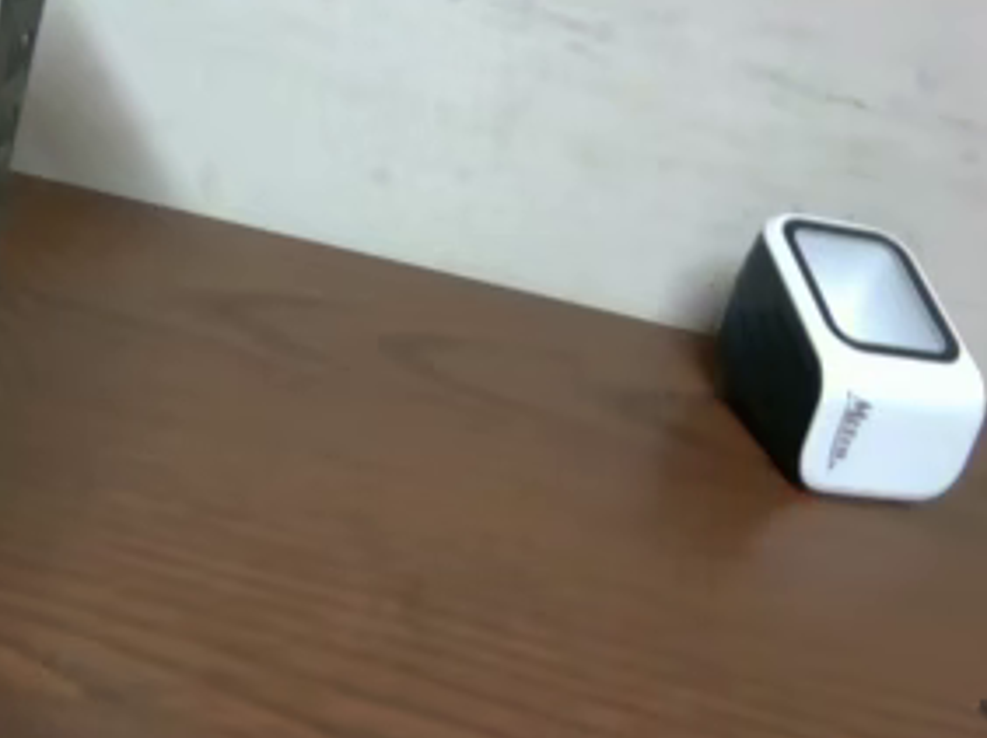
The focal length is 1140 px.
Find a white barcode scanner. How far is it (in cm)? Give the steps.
Pixel: (852, 358)
Edge pixels: (723, 316), (986, 414)
Apparent size = √((986 - 723)² + (414 - 316)²) = 281 px
True size ≈ 12.5 cm
Depth = focal length × true size / apparent size = 1140 × 12.5 / 281 = 50.7 cm
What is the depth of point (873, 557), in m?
0.479
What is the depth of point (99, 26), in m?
0.572
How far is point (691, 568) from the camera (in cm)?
44.4
